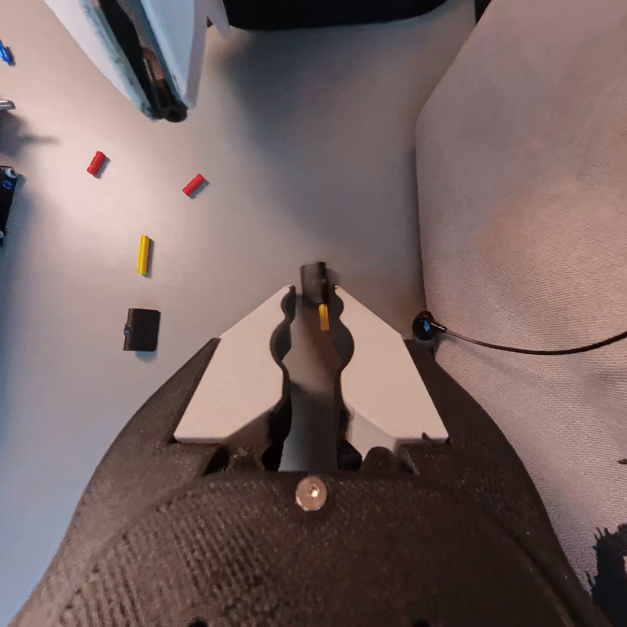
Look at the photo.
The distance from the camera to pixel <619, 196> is 8 cm.
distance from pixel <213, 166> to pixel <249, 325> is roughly 13 cm
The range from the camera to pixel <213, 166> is 17 cm.
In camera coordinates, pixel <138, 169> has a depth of 17 cm.
